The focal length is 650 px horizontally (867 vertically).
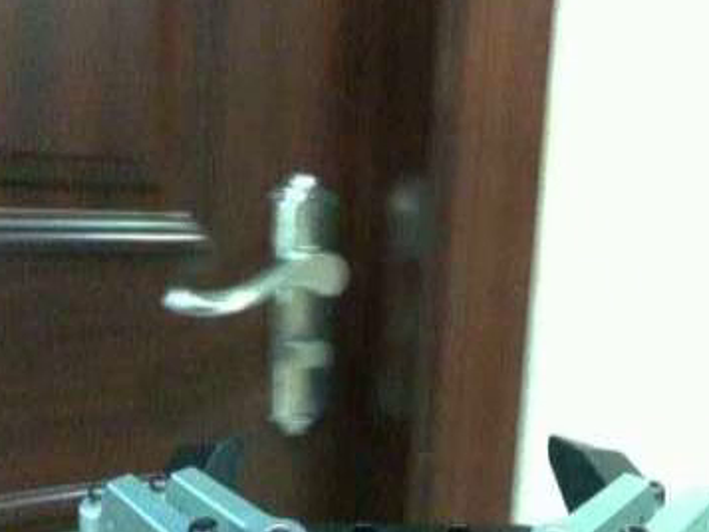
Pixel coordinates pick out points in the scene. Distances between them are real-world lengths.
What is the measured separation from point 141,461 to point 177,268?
10.6cm

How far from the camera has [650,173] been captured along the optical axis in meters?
0.506

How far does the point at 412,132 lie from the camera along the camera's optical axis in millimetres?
465

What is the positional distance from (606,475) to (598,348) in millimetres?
374

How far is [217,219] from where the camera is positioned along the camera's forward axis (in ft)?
1.528

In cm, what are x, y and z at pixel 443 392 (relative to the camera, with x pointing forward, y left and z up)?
(44.2, -6.1, -6.4)

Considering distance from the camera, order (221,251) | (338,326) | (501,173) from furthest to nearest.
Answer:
(338,326)
(221,251)
(501,173)

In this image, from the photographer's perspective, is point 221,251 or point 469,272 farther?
point 221,251

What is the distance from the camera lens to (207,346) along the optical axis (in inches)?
18.61

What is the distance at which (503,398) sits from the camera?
1.463ft

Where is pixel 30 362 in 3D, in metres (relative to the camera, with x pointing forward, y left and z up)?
(0.427, 0.213, -0.047)

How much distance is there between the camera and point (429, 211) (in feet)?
1.478

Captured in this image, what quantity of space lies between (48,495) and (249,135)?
0.231 meters

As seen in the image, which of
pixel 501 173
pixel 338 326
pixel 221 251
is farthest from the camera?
pixel 338 326

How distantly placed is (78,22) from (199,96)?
0.084m

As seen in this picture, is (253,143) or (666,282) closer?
(253,143)

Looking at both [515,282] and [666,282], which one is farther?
[666,282]

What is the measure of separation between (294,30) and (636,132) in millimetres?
270

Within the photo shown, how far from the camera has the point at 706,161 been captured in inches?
20.79

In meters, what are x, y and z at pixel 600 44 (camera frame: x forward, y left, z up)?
(0.472, -0.183, 0.124)

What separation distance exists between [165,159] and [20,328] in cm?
12.4

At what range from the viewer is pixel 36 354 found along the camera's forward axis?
428 mm

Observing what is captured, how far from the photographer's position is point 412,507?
47.3 centimetres
